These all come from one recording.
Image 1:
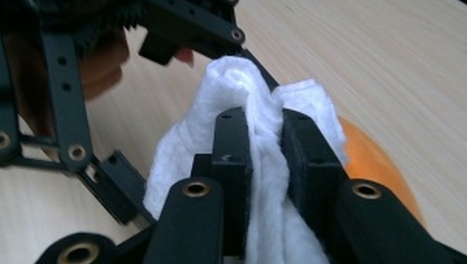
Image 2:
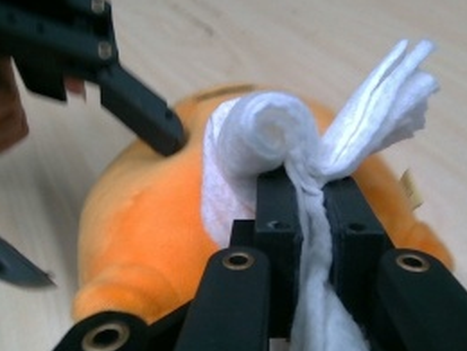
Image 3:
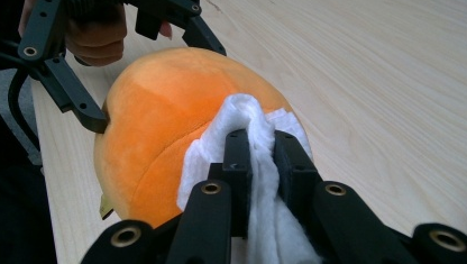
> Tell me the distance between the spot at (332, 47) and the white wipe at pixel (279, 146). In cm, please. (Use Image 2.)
27.0 cm
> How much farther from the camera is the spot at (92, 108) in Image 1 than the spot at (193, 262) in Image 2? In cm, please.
17.7 cm
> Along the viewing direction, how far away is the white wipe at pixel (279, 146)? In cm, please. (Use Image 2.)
9.3 cm
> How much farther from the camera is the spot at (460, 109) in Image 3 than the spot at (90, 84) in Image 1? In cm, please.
6.2 cm
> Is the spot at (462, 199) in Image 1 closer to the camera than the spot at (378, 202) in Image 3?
no
